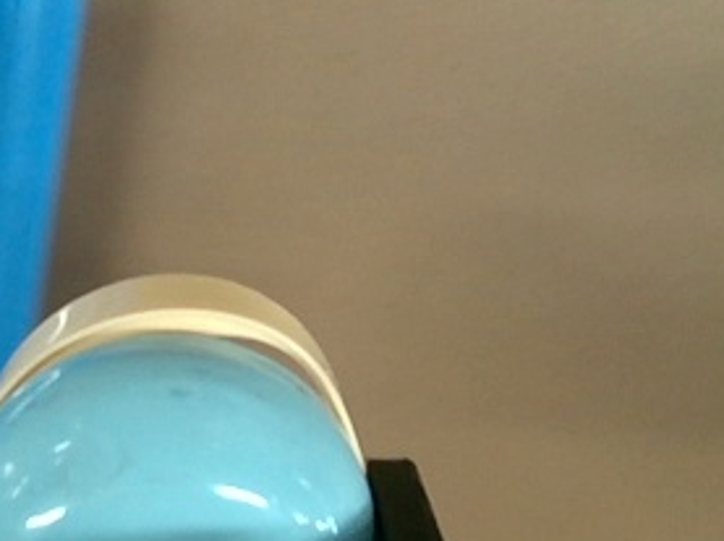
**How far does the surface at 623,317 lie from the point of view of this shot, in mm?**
331 mm

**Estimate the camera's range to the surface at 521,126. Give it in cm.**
30.7 cm

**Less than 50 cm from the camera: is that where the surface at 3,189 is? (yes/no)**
Yes

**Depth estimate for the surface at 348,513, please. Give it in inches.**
5.3 in

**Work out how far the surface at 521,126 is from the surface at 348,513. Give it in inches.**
7.6 in

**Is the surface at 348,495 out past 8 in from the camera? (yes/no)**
No

